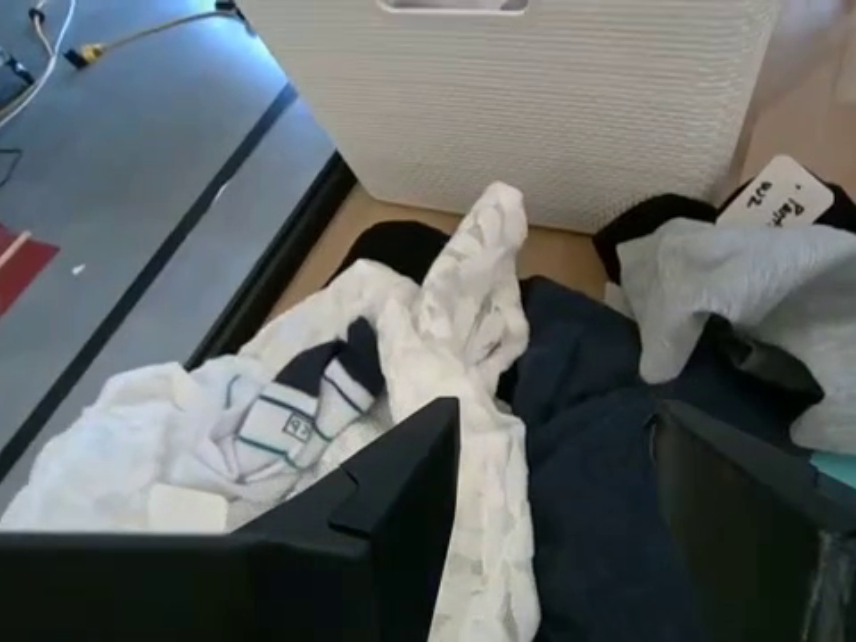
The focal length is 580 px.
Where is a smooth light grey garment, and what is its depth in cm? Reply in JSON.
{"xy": [824, 330], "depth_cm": 21.0}
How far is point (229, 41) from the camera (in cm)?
233.3
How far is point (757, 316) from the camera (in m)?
0.20
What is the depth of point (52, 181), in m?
2.08
